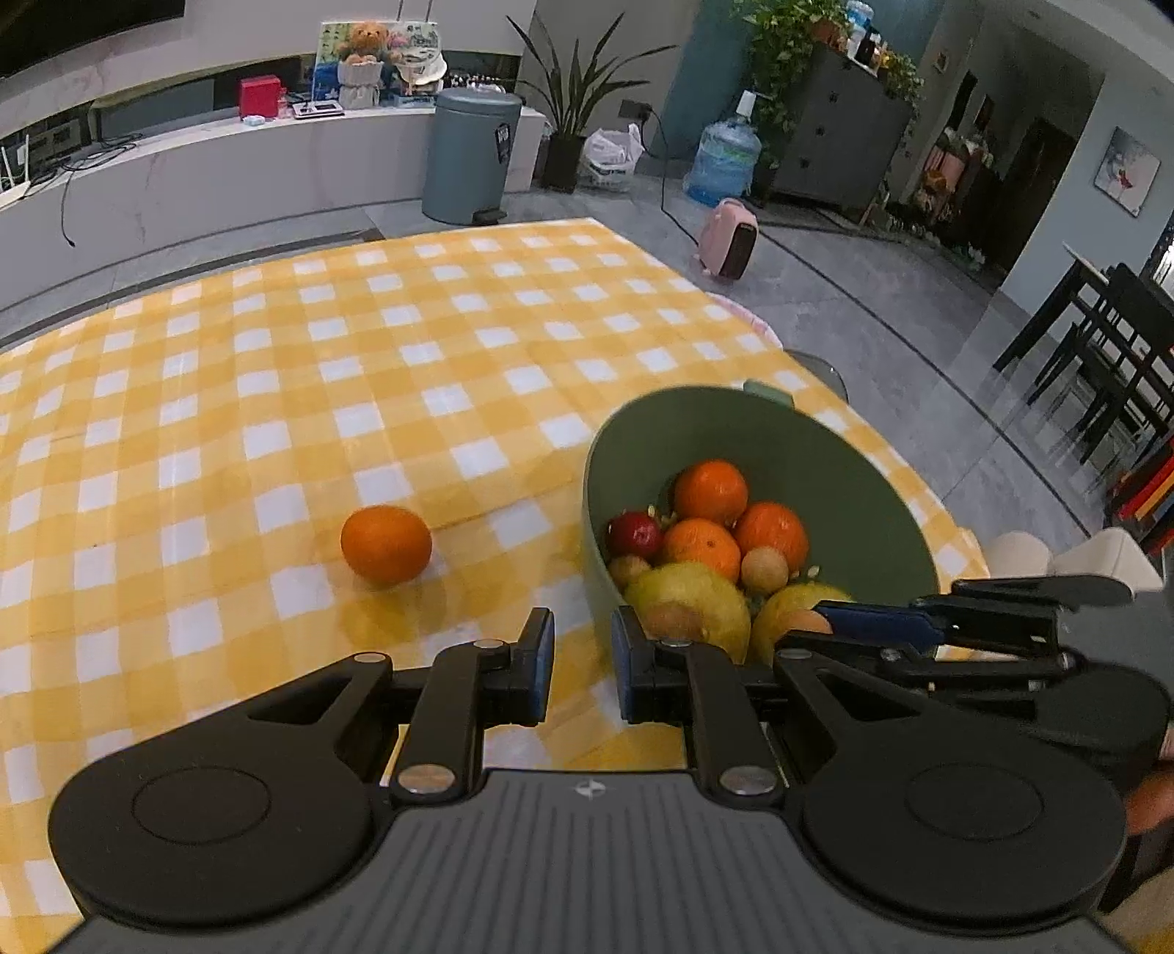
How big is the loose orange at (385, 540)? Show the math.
Actual size ≈ 4.0 cm
Edge pixels: (374, 505), (400, 584)
Size in pixels = sqrt((400 - 374)^2 + (584 - 505)^2) = 83 px
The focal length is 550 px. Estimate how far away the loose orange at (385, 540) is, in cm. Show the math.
Depth = focal length * actual size / size in pixels = 550 * 4.0 / 83 = 26.5 cm
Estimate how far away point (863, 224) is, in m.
3.020
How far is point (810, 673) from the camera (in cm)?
8.9
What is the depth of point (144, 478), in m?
0.254
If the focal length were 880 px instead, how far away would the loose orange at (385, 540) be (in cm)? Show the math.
Depth = focal length * actual size / size in pixels = 880 * 4.0 / 83 = 42.4 cm
